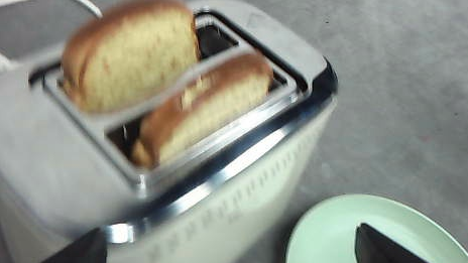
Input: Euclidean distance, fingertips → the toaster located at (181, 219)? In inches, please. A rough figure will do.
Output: about 6 inches
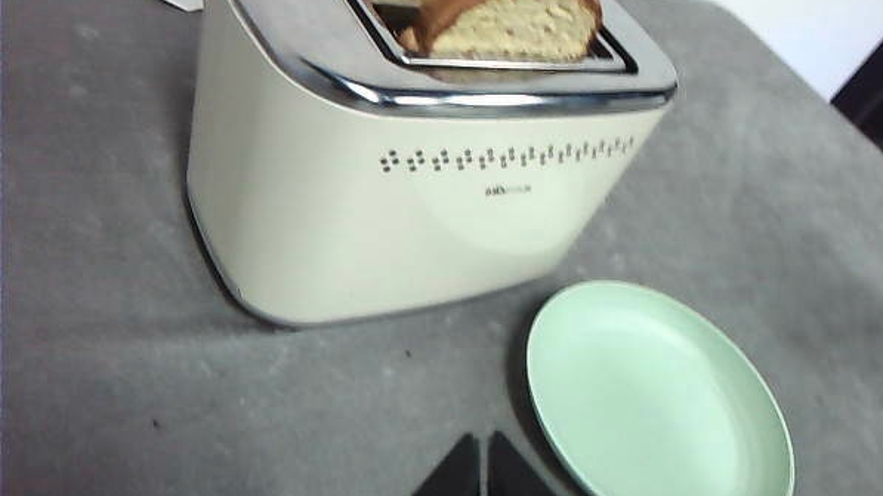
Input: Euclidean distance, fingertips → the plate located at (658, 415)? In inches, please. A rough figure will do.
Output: about 15 inches
